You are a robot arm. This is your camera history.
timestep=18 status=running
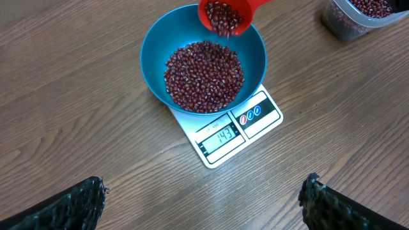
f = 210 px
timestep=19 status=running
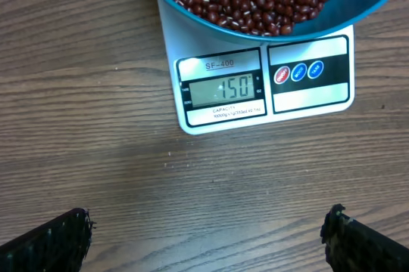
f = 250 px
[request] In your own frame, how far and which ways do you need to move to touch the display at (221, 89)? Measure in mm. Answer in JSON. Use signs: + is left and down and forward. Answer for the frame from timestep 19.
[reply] {"left_mm": -9, "down_mm": -18, "forward_mm": 129}
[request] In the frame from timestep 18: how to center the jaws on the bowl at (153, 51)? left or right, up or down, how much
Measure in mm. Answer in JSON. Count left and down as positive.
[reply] {"left_mm": 75, "down_mm": -23}
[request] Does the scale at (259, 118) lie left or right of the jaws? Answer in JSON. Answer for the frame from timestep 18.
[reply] {"result": "right"}
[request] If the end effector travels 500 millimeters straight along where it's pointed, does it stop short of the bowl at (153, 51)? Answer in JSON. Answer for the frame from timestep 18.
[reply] {"result": false}
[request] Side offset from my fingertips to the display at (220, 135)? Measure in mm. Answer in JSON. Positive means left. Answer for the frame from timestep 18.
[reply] {"left_mm": -24}
